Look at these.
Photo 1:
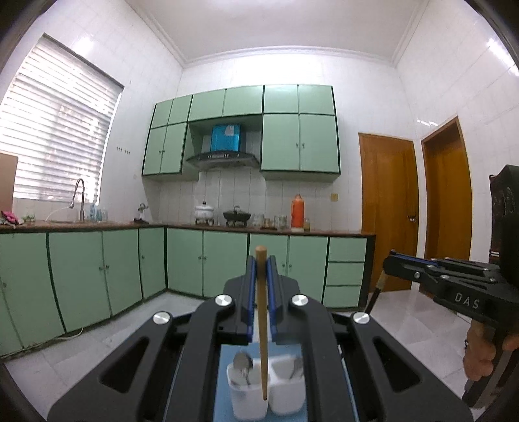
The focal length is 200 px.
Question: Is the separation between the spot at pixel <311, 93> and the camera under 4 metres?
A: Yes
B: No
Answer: A

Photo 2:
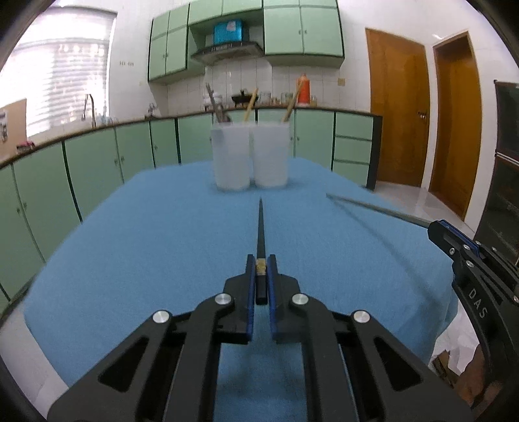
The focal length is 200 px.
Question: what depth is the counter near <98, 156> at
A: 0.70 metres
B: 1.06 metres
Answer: B

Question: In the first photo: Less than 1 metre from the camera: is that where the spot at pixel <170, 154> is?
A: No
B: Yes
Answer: A

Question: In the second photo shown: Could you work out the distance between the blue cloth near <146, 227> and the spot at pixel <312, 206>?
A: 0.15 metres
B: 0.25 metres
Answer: B

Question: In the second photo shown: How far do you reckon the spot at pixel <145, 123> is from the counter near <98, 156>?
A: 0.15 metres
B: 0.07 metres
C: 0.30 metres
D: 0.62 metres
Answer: D

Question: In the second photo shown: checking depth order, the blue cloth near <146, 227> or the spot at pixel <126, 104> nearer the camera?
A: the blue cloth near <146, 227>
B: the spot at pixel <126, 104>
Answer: A

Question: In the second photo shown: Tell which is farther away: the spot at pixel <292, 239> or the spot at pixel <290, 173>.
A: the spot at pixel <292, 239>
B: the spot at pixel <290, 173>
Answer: B

